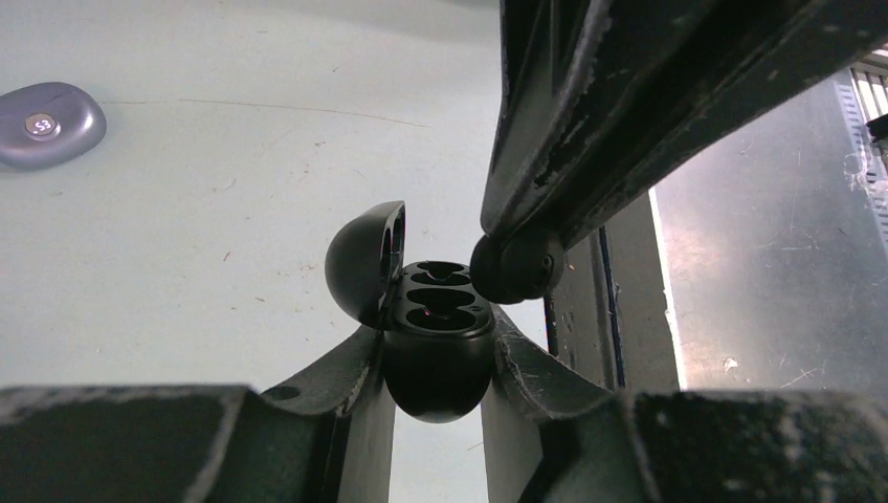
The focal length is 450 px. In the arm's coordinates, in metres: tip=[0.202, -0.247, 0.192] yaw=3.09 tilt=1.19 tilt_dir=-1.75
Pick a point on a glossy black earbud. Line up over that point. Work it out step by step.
Glossy black earbud: at (518, 267)
Where the gripper would land: (442, 309)
Error right in the image: about -0.001 m
Error up in the image: about -0.001 m
Image right, in the arm's axes = (cos(yaw), sin(yaw)) = (cos(3.09), sin(3.09)) = (-0.999, 0.052)
Image up, in the arm's axes = (-sin(yaw), cos(yaw)) = (-0.052, -0.999)
Move = error right * image right + error up * image up = -0.001 * (-0.999, 0.052) + (-0.001) * (-0.052, -0.999) = (0.001, 0.001) m
New position = tip + move = (0.202, -0.247) + (0.001, 0.001) = (0.203, -0.246) m
Distance to move = sqrt(0.001^2 + 0.001^2) = 0.001 m
Already lined up (within 0.02 m)? 0.001 < 0.02, so yes
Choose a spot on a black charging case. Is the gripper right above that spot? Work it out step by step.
Black charging case: at (438, 372)
Where the gripper would land: (442, 309)
Error right in the image: about -0.016 m
Error up in the image: about -0.022 m
Image right, in the arm's axes = (cos(yaw), sin(yaw)) = (cos(3.09), sin(3.09)) = (-0.999, 0.052)
Image up, in the arm's axes = (-sin(yaw), cos(yaw)) = (-0.052, -0.999)
Move = error right * image right + error up * image up = -0.016 * (-0.999, 0.052) + (-0.022) * (-0.052, -0.999) = (0.017, 0.021) m
New position = tip + move = (0.202, -0.247) + (0.017, 0.021) = (0.219, -0.226) m
Distance to move = sqrt(0.017^2 + 0.021^2) = 0.027 m
Lined up (within 0.02 m)? 0.027 >= 0.02, so no
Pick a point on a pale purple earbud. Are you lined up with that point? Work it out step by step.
Pale purple earbud: at (47, 124)
Where the gripper would land: (442, 309)
Error right in the image: about -0.207 m
Error up in the image: about 0.131 m
Image right, in the arm's axes = (cos(yaw), sin(yaw)) = (cos(3.09), sin(3.09)) = (-0.999, 0.052)
Image up, in the arm's axes = (-sin(yaw), cos(yaw)) = (-0.052, -0.999)
Move = error right * image right + error up * image up = -0.207 * (-0.999, 0.052) + 0.131 * (-0.052, -0.999) = (0.200, -0.142) m
New position = tip + move = (0.202, -0.247) + (0.200, -0.142) = (0.402, -0.389) m
Distance to move = sqrt(0.200^2 + (-0.142)^2) = 0.245 m
Lined up (within 0.02 m)? 0.245 >= 0.02, so no
